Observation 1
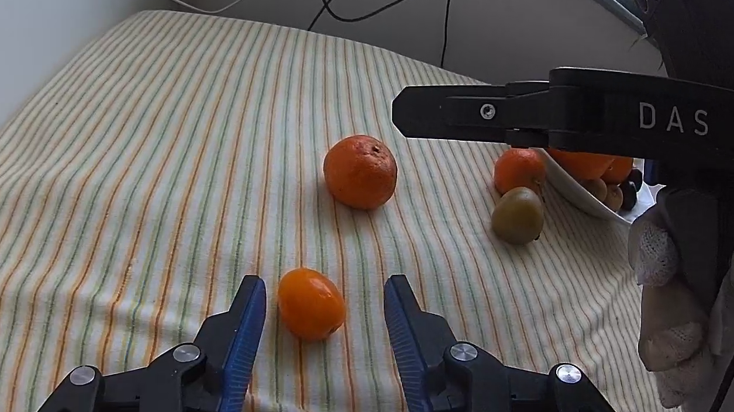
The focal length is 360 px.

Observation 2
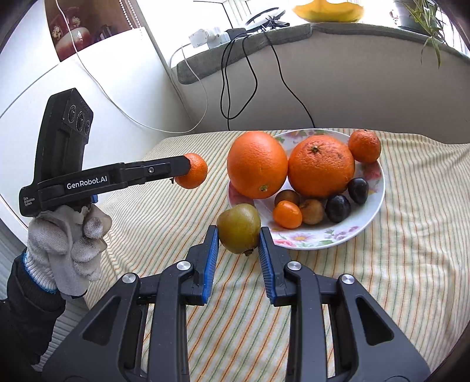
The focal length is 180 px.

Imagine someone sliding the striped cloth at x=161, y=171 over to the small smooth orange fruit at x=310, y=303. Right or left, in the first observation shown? right
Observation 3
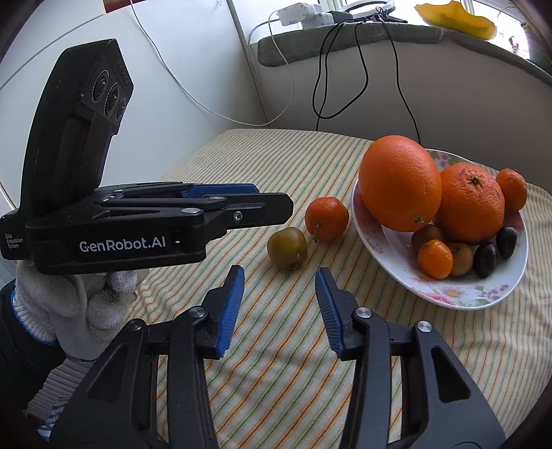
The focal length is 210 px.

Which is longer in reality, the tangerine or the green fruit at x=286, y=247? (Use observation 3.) the tangerine
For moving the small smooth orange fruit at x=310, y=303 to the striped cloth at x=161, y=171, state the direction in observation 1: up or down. up
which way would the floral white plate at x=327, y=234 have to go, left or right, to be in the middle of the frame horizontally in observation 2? left
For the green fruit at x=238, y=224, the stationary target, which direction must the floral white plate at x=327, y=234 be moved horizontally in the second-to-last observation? left
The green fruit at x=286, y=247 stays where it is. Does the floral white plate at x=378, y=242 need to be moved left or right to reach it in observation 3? left
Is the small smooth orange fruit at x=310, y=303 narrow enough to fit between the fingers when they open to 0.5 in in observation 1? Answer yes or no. no
